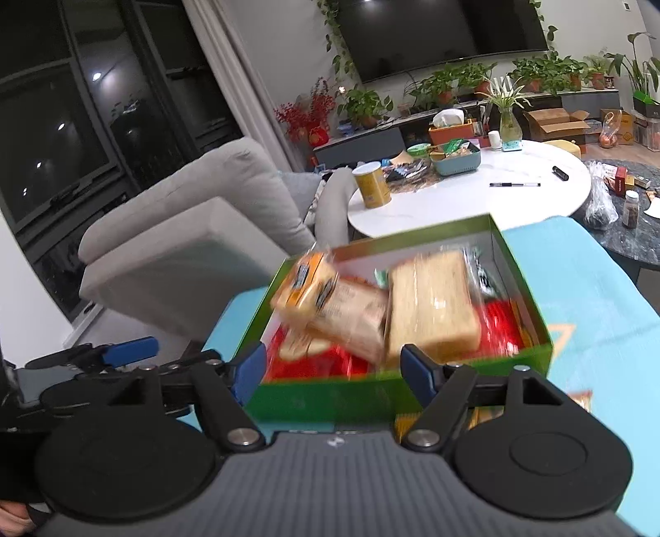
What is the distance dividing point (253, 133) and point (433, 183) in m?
1.63

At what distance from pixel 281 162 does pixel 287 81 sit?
68.1cm

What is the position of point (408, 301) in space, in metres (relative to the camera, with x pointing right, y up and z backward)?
(0.063, -0.022, -0.255)

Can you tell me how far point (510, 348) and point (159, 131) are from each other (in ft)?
6.26

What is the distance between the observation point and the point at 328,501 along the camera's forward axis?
0.129 feet

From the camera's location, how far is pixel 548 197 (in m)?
0.57

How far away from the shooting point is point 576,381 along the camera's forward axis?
18.6cm

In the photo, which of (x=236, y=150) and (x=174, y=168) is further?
(x=174, y=168)

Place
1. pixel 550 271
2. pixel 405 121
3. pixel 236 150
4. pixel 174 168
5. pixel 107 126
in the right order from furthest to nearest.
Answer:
pixel 405 121
pixel 174 168
pixel 107 126
pixel 236 150
pixel 550 271

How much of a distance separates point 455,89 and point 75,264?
2475 millimetres

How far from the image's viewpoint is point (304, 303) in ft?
0.90

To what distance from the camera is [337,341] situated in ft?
0.85

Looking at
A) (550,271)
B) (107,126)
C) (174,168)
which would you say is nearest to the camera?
(550,271)

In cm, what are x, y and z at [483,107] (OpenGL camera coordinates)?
(56.7, 63.6, -94.2)

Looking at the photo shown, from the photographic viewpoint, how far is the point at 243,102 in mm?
1879

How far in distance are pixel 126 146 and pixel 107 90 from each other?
1.196ft

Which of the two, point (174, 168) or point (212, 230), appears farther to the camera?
point (174, 168)

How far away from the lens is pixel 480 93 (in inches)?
68.90

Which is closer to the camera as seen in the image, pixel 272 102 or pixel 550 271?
pixel 550 271

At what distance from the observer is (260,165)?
51.1cm

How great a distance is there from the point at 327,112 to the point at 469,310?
7.499 ft

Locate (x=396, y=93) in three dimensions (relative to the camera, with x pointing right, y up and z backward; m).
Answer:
(0.468, 1.363, -1.994)

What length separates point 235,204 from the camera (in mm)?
513
